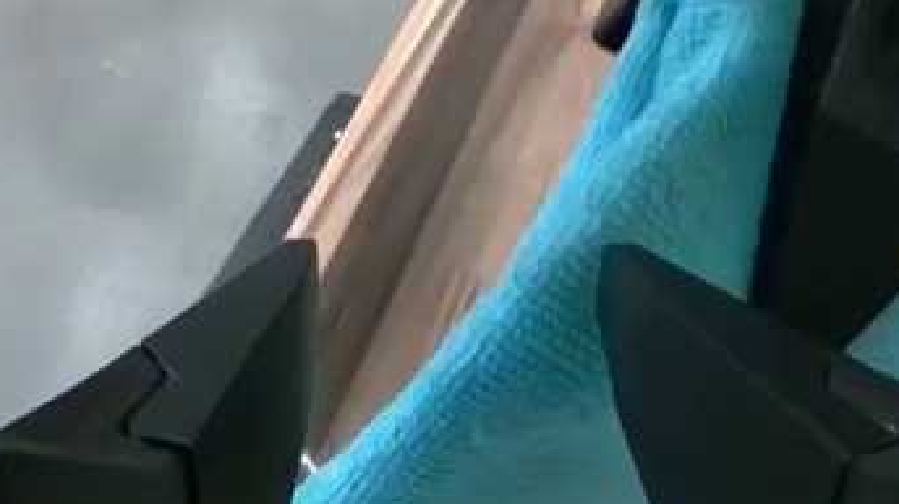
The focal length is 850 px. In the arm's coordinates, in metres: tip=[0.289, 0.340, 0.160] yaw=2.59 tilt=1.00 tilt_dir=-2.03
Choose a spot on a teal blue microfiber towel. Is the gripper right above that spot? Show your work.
Teal blue microfiber towel: at (482, 481)
Spot straight below the gripper: (484, 339)
Error right in the image ≈ -0.002 m
Error up in the image ≈ -0.015 m
Image right, in the arm's axes = (cos(yaw), sin(yaw)) = (cos(2.59), sin(2.59)) = (-0.852, 0.524)
Image up, in the arm's axes = (-sin(yaw), cos(yaw)) = (-0.524, -0.852)
Move = error right × image right + error up × image up = -0.002 × (-0.852, 0.524) + (-0.015) × (-0.524, -0.852) = (0.010, 0.012) m
New position = tip + move = (0.289, 0.340) + (0.010, 0.012) = (0.299, 0.352) m
Length of the move = √(0.010² + 0.012²) = 0.016 m
Lined up (within 0.02 m)? 0.016 < 0.02, so yes
